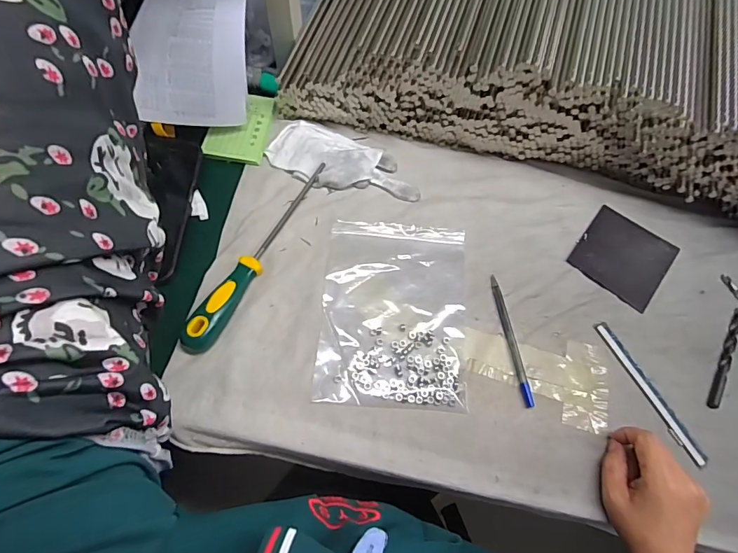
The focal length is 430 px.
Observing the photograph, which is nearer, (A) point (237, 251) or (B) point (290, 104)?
(A) point (237, 251)

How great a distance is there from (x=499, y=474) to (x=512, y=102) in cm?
38.5

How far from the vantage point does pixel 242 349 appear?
0.42m

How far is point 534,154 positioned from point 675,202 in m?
0.18

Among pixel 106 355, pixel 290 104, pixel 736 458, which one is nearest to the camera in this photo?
pixel 106 355

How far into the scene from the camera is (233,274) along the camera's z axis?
0.43 metres

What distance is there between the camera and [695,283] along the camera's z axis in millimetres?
473

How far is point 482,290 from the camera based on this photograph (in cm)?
46.1

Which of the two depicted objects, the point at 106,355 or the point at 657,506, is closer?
the point at 106,355

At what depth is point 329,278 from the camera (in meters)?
0.46

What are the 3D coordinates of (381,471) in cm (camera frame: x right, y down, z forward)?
(1.1, 17.8, 37.9)

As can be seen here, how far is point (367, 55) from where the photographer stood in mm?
464

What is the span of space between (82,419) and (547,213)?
0.48 m

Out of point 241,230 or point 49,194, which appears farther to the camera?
point 241,230

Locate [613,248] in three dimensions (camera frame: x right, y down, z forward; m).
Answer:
(0.278, -0.031, 0.483)

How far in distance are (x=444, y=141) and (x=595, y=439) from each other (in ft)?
1.23

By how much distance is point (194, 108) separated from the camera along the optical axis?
48.4cm

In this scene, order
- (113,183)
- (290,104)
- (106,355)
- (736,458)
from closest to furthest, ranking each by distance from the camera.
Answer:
(106,355) < (113,183) < (736,458) < (290,104)

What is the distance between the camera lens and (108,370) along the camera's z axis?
0.16 meters

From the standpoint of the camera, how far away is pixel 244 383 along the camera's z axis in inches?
16.07

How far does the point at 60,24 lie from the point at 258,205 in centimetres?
32.0

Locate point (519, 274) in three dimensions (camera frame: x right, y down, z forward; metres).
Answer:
(0.167, -0.002, 0.470)

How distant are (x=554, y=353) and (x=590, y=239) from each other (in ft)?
0.49
